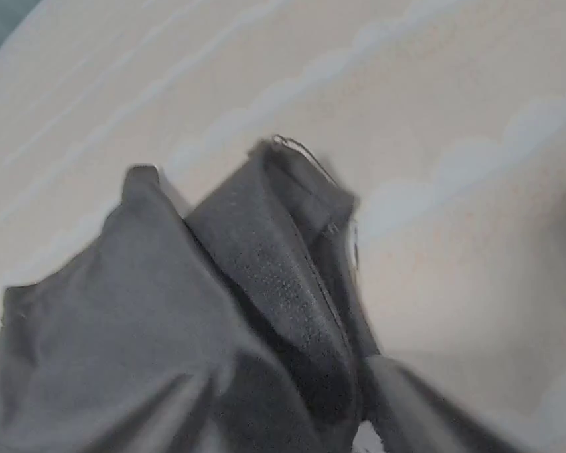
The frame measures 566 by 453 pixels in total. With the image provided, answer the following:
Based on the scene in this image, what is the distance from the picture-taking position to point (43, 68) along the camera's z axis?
1.318 ft

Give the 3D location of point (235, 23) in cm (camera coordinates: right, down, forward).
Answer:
(-3.1, -12.9, 19.6)

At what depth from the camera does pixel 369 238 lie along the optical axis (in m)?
0.11

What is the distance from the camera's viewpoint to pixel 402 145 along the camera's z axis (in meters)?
0.12

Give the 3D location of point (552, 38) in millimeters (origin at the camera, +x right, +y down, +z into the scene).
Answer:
(106, -70, 100)

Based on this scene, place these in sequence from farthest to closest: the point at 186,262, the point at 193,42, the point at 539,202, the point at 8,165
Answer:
the point at 8,165
the point at 193,42
the point at 186,262
the point at 539,202

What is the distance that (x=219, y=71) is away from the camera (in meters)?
0.18

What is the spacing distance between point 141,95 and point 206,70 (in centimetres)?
5.9

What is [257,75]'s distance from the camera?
166 mm

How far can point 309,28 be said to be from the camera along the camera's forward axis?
161 millimetres

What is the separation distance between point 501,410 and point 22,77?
2.337 feet

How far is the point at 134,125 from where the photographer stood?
8.14 inches

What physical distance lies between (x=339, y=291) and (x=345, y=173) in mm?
43

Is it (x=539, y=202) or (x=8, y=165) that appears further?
(x=8, y=165)

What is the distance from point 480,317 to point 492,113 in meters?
0.07

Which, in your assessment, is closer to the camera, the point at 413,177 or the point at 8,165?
the point at 413,177

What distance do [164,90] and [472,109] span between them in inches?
7.11

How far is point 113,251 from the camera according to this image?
0.587 feet

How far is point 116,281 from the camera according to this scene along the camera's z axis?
0.18m

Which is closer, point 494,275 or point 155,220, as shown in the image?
point 494,275

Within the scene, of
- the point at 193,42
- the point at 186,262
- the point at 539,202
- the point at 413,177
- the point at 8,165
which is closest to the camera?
the point at 539,202

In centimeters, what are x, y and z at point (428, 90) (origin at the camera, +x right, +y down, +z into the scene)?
(5.6, -5.1, 11.9)

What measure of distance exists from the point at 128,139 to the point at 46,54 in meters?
0.41
